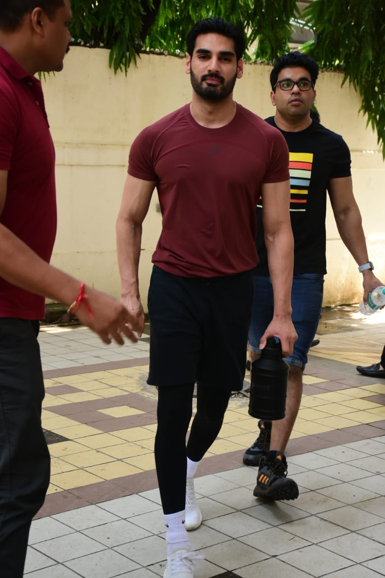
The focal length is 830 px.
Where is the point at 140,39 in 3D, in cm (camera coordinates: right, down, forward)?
(-58, -277, 924)

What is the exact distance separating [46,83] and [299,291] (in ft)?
16.9

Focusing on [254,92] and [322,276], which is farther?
[254,92]

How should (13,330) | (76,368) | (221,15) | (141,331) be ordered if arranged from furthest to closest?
1. (221,15)
2. (76,368)
3. (141,331)
4. (13,330)

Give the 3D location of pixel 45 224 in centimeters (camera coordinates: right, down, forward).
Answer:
(-45, -20, 257)

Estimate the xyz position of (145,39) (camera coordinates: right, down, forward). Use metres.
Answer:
(-0.55, -2.92, 9.73)

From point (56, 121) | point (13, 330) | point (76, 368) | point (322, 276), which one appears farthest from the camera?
point (56, 121)

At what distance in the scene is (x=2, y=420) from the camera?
8.03ft

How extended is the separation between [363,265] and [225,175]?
1.74m

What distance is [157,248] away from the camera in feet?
11.8

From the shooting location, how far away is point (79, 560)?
3438mm

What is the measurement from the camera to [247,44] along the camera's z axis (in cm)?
1022

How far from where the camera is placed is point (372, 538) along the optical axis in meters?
3.76

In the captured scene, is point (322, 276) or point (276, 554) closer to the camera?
point (276, 554)

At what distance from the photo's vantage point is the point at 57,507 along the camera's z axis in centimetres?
400

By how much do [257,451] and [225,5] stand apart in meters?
6.86

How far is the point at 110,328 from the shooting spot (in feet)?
7.59

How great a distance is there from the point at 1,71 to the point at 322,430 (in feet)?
12.1

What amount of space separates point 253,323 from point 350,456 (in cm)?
104

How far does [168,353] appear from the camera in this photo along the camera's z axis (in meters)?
3.38

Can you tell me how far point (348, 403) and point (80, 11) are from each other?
5321 millimetres

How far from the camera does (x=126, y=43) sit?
354 inches

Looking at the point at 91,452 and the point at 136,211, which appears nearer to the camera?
the point at 136,211
